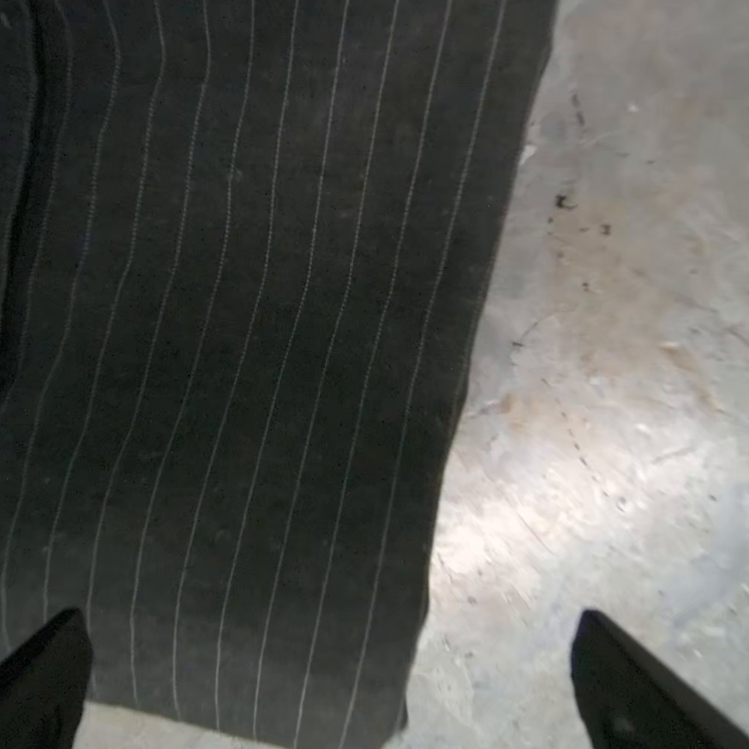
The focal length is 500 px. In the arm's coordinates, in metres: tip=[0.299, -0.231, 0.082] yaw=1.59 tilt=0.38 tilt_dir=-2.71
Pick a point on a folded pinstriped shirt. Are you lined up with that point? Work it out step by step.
Folded pinstriped shirt: pixel (242, 274)
Where the gripper would land: (347, 534)
Offset right in the image ≈ -0.032 m
Offset up in the image ≈ 0.064 m
Image right, in the arm's axes = (cos(yaw), sin(yaw)) = (cos(1.59), sin(1.59)) = (-0.019, 1.000)
Image up, in the arm's axes = (-sin(yaw), cos(yaw)) = (-1.000, -0.019)
Move = offset right · image right + offset up · image up = -0.032 · (-0.019, 1.000) + 0.064 · (-1.000, -0.019) = (-0.063, -0.033) m
Target = tip + move = (0.299, -0.231) + (-0.063, -0.033) = (0.236, -0.264) m
Distance to move = √((-0.063)² + (-0.033)²) = 0.071 m
Lined up (within 0.02 m)? 0.071 ≥ 0.02, so no
